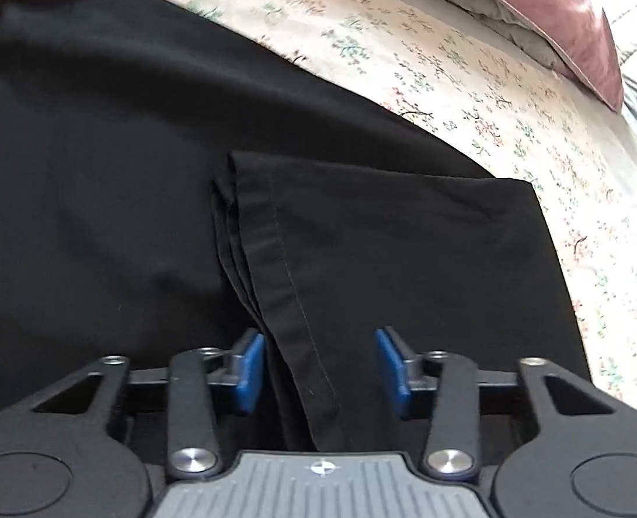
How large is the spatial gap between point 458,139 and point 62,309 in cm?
31.2

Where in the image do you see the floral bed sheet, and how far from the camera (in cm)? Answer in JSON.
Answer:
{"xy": [394, 27], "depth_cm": 41.1}

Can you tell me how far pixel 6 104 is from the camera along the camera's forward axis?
0.153 metres

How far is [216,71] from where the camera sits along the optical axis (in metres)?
0.211

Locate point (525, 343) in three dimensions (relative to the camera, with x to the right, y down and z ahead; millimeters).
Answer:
(123, 52, 234)

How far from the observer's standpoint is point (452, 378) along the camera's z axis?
88mm

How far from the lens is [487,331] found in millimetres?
224

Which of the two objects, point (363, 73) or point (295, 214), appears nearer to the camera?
point (295, 214)

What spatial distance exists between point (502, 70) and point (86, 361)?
588 millimetres

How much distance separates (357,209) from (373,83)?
0.146 meters

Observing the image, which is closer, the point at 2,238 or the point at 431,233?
the point at 2,238

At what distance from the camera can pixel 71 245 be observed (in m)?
0.144

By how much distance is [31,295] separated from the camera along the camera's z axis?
127mm

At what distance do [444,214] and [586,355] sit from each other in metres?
0.152

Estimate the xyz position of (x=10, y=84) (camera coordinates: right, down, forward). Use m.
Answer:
(-0.149, -0.081, 0.157)

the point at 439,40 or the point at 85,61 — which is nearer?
the point at 85,61

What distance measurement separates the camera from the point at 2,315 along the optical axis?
0.390 ft

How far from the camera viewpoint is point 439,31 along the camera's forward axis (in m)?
0.478
